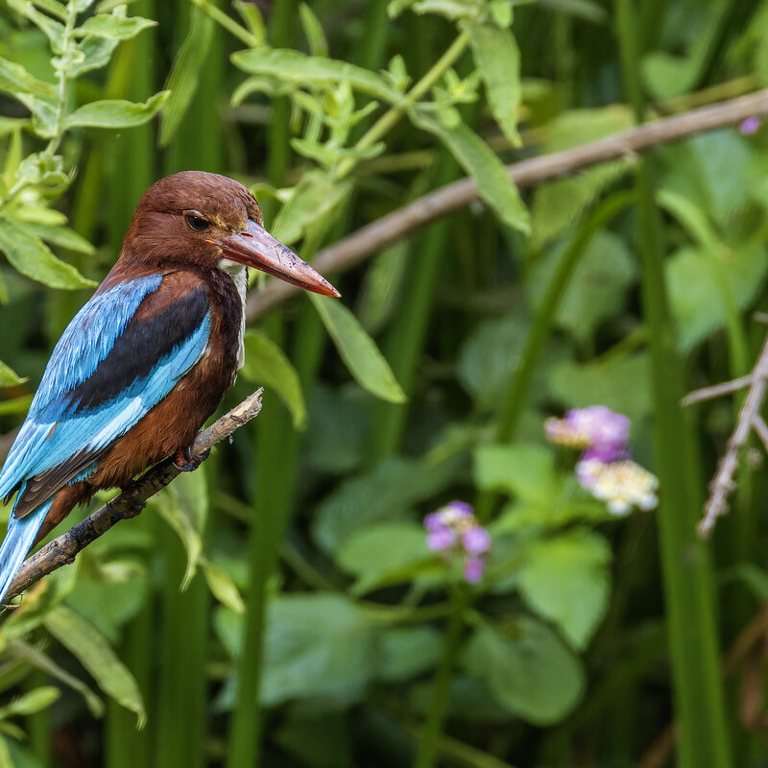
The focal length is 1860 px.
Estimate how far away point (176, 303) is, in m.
0.820
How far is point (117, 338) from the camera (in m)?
0.821
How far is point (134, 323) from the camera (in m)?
0.822
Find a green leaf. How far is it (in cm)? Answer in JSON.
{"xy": [313, 70], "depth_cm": 97.4}
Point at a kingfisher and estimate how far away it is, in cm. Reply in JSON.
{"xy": [139, 361], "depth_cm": 81.6}
